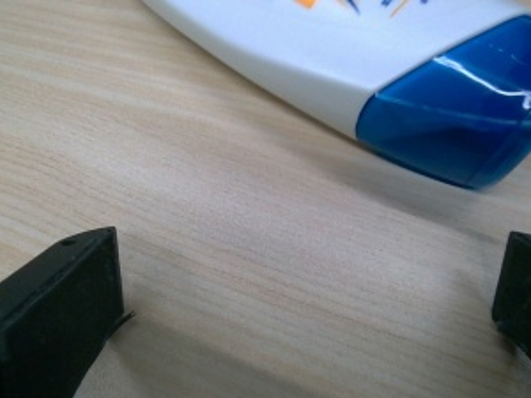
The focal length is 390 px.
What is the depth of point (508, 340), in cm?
9.4
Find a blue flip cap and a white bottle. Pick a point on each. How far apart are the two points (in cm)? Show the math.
Blue flip cap: at (455, 122), depth ≈ 9.0 cm
White bottle: at (445, 80), depth ≈ 8.9 cm
Offset across the image ≈ 1.0 cm
Depth offset = 9.0 - 8.9 = 0.1 cm
Straight-line distance = √(offset across the image² + depth offset²) = √(1.0² + 0.1²) = 1.0 cm
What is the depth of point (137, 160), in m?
0.116
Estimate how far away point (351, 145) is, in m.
0.118
